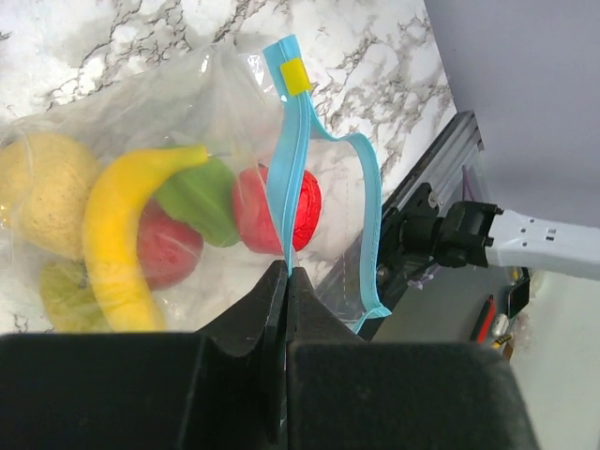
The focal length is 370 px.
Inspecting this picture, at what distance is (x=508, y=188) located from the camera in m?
0.785

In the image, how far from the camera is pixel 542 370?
2.345 metres

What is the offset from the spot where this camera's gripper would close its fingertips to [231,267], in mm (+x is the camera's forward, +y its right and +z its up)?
(214, -64, -19)

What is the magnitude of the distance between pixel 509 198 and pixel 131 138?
777 millimetres

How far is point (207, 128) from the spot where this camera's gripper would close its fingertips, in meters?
0.228

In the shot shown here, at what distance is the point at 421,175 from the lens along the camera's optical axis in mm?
625

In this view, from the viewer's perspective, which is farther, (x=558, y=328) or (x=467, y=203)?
(x=558, y=328)

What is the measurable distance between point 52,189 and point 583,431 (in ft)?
8.964

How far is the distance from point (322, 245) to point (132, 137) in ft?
0.879

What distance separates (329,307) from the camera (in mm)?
503

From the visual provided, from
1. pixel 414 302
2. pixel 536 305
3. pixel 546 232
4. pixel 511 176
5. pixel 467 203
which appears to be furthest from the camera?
pixel 536 305

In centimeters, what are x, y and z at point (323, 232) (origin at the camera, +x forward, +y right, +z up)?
(48.6, 2.8, -0.3)

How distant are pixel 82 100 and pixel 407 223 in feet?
1.490

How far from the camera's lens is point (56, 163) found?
0.236 metres

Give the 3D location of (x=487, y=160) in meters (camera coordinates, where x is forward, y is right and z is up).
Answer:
(0.768, 0.389, 0.145)

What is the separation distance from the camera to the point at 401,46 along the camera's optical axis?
565 millimetres

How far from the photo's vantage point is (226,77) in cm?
34.7

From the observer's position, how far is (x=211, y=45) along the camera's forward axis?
36.2 centimetres

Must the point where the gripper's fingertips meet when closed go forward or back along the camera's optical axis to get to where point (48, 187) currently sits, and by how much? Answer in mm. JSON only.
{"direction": "forward", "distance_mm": 80}

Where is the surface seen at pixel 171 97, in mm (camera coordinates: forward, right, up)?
(319, -115, 116)

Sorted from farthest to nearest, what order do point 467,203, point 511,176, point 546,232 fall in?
point 511,176, point 467,203, point 546,232

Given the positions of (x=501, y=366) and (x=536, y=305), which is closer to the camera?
(x=501, y=366)

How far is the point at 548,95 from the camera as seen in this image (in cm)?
61.1

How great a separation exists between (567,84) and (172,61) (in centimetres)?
60.4

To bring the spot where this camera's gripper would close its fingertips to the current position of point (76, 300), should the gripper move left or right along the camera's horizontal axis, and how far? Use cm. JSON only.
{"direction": "left", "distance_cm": 15.0}

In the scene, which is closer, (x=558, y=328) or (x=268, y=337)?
(x=268, y=337)

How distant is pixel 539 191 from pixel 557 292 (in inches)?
93.40
